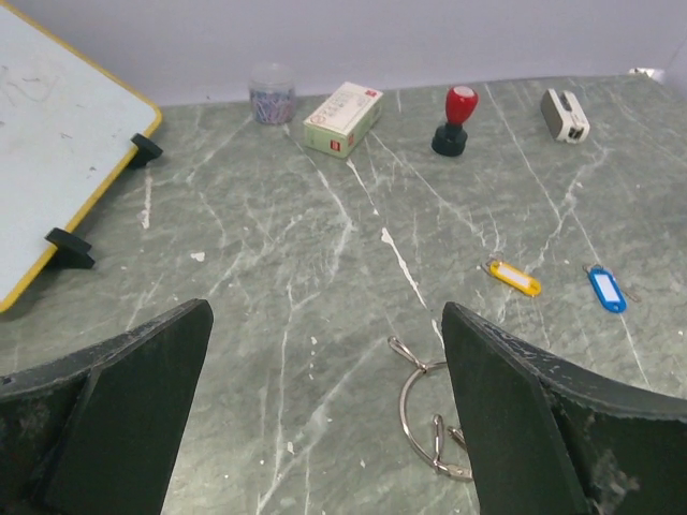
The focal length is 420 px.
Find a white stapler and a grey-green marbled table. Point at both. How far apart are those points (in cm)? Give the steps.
White stapler: pixel (566, 114), depth ≈ 55.4 cm
Grey-green marbled table: pixel (267, 247), depth ≈ 39.3 cm
Difference across the image ≈ 41.0 cm
Depth difference = 55.4 - 39.3 = 16.1 cm
Distance = √(difference across the image² + depth difference²) = √(41.0² + 16.1²) = 44.0 cm
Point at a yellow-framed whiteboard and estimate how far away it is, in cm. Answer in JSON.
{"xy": [54, 140], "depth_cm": 38.5}
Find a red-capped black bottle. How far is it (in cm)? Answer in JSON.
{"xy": [456, 118], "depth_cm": 48.4}
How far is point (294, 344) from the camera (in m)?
0.328
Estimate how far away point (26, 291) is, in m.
0.341
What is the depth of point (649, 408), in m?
0.063
